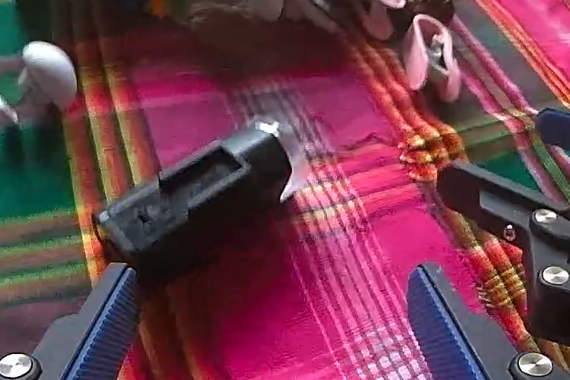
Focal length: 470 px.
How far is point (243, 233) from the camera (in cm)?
15.1
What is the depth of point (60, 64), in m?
0.149
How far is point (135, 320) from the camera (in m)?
0.113
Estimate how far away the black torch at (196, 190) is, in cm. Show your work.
Actual size ≈ 2.5 cm
Endpoints: (179, 162), (226, 236)
Size in pixels = √((226 - 179)² + (236 - 162)²) = 88 px
Distance = focal length × actual size / size in pixels = 470 × 2.5 / 88 = 13.4 cm
